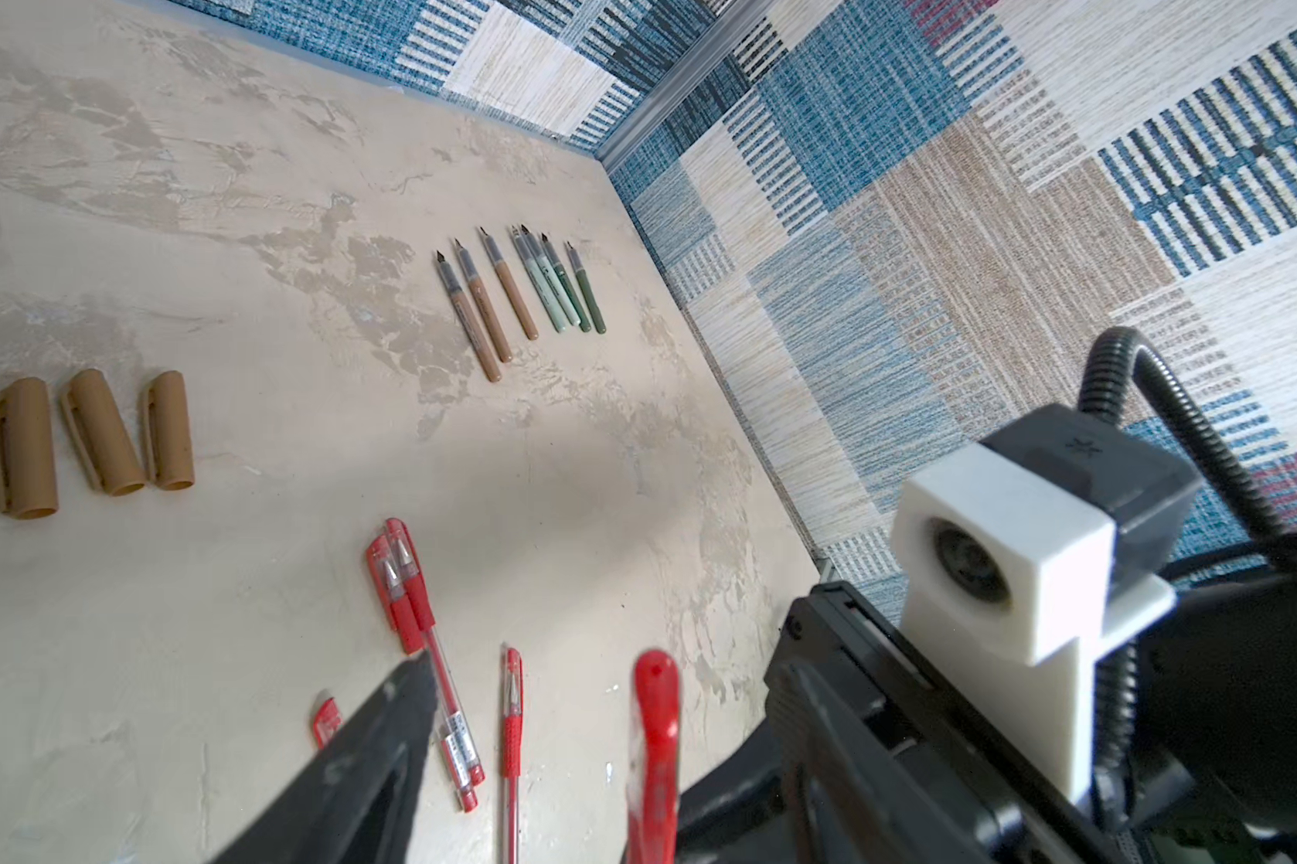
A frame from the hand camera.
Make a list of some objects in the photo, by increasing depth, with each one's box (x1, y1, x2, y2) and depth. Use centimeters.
1. brown pen cap: [60, 369, 145, 496]; 23.8 cm
2. brown pen cap: [140, 370, 195, 491]; 26.0 cm

